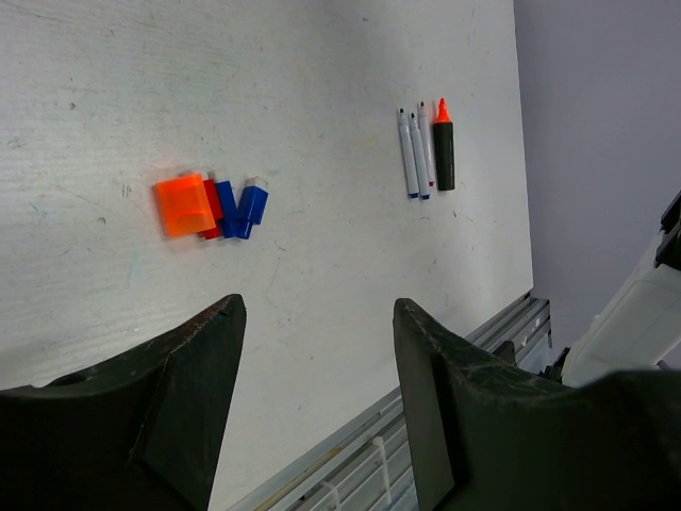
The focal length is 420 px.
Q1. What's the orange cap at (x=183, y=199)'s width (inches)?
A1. 1.0 in

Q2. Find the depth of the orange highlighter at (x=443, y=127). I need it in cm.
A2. 44.4 cm

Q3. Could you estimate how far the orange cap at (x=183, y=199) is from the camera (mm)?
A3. 223 mm

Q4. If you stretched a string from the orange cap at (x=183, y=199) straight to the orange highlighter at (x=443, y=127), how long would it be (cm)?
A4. 31.5 cm

